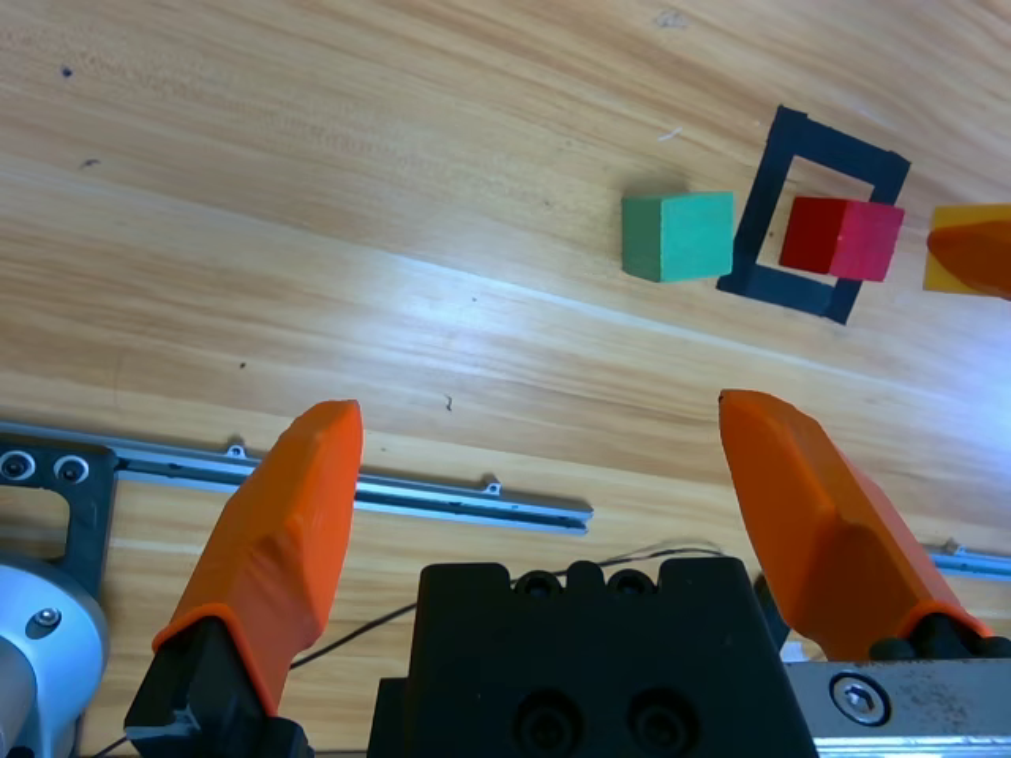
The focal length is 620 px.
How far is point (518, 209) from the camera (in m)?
0.312
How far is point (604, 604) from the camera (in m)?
0.076
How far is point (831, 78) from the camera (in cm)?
33.8
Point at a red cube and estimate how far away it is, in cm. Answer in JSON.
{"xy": [841, 237], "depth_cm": 32.2}
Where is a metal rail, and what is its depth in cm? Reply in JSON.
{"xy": [160, 465], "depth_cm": 29.5}
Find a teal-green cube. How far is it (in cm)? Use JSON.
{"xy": [675, 236], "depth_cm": 29.5}
